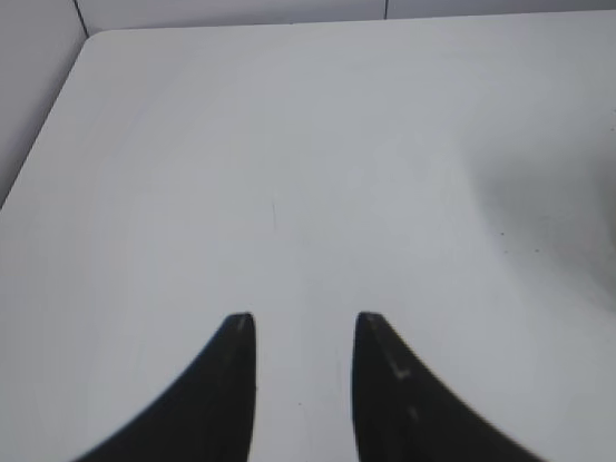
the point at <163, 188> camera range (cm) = 49.8
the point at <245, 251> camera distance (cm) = 44.8
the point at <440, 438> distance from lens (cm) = 7.5
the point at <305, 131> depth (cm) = 54.5
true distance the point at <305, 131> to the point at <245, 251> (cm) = 15.9
